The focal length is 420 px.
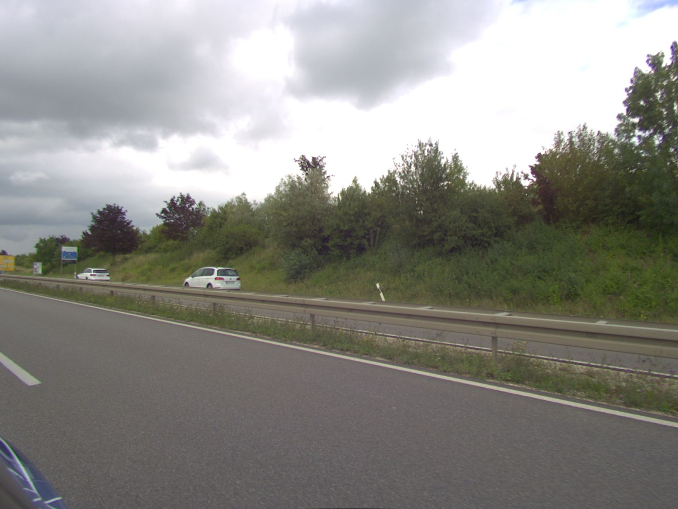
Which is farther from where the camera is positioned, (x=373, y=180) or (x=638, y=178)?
(x=373, y=180)

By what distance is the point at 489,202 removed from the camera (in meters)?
22.9

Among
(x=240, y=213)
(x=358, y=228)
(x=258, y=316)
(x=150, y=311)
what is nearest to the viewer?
(x=258, y=316)

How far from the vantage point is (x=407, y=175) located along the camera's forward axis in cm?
2843

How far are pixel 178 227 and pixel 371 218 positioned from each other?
2780cm

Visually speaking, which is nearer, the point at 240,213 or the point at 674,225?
the point at 674,225

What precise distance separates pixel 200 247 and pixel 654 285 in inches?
1961

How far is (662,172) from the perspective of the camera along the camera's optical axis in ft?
55.3

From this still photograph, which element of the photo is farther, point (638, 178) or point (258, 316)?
point (638, 178)

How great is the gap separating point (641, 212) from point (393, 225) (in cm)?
1622

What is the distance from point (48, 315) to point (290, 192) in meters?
21.5

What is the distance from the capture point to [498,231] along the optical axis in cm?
2449

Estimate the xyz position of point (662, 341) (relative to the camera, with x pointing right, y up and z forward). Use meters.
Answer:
(3.57, -0.93, 4.53)

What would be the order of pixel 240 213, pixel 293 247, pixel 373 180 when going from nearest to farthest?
pixel 293 247 < pixel 373 180 < pixel 240 213

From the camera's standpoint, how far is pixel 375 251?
97.2 feet

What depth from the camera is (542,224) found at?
22949 mm

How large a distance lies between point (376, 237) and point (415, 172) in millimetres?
4920

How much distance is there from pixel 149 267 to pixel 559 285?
1838 inches

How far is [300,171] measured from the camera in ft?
122

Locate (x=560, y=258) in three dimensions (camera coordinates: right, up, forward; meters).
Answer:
(10.58, -0.17, 19.78)

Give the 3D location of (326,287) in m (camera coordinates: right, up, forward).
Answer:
(-0.83, -2.13, 27.82)

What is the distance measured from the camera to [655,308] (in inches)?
601

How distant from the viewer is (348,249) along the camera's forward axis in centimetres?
3061
